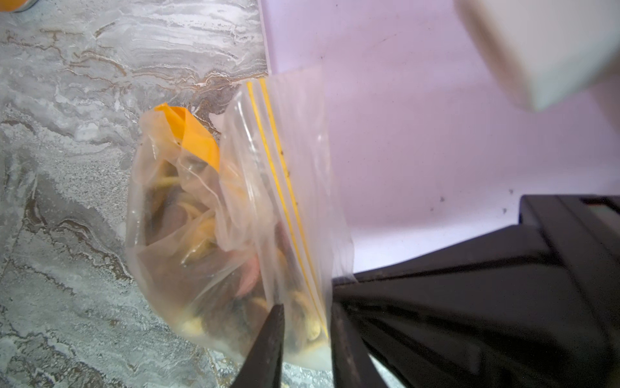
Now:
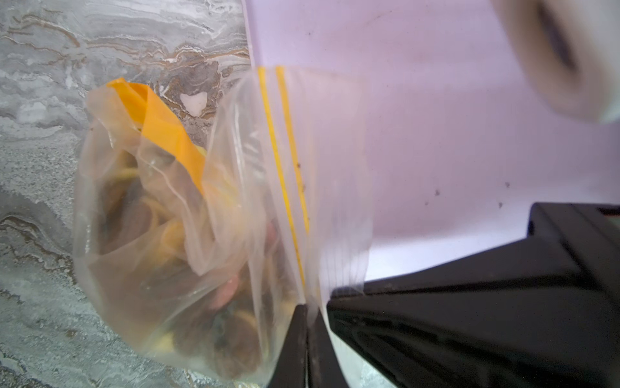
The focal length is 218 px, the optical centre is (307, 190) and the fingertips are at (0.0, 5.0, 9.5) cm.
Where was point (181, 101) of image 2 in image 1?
[210, 119]
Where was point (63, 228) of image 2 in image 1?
[109, 230]
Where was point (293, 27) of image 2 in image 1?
[307, 52]
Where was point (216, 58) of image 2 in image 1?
[240, 81]
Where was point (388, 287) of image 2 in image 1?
[379, 275]
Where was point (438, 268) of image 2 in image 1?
[426, 256]
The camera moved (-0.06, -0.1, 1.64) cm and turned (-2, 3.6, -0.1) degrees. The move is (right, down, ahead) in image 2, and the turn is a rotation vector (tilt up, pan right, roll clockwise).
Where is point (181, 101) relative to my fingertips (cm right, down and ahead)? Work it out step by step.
Match in image 1: (210, 119)
Lens distortion: small
Corrected for the turn = (210, 119) rotated by (2, -3.6, 0.1) degrees = (192, 108)
Parallax in x = 192 − 181 = 11 px
Pixels from centre = 192 − 307 = -115 px
Depth = (focal length × move right − pixels from centre × move ahead) ÷ parallax = (218 × (-0.06) − (-115) × 1.64) ÷ 11 = (-13.08 − (-188.6)) ÷ 11 = 175.52 ÷ 11 = 16.0 cm
Right of the camera ≈ -9.2 cm
Down from the camera ≈ -6.1 cm
Offset = (right, down, depth) − fingertips = (-9.2, -6.1, 16.0) − (0.0, 5.0, 9.5) = (-9.2, -11.1, 6.5) cm
Would closing now pinch that exact spot? no
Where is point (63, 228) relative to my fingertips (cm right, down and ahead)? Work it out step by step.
Match in image 1: (109, 230)
Lens distortion: small
Corrected for the turn = (109, 230) rotated by (2, -3.6, 0.1) degrees = (84, 224)
Parallax in x = 84 − 63 = 21 px
Pixels from centre = 84 − 307 = -223 px
Depth = (focal length × move right − pixels from centre × move ahead) ÷ parallax = (218 × (-0.06) − (-223) × 1.64) ÷ 21 = (-13.08 − (-365.72)) ÷ 21 = 352.64 ÷ 21 = 16.8 cm
Right of the camera ≈ -18.9 cm
Down from the camera ≈ 2.7 cm
Offset = (right, down, depth) − fingertips = (-18.9, 2.7, 16.8) − (0.0, 5.0, 9.5) = (-18.9, -2.3, 7.3) cm
Would closing now pinch that exact spot? no
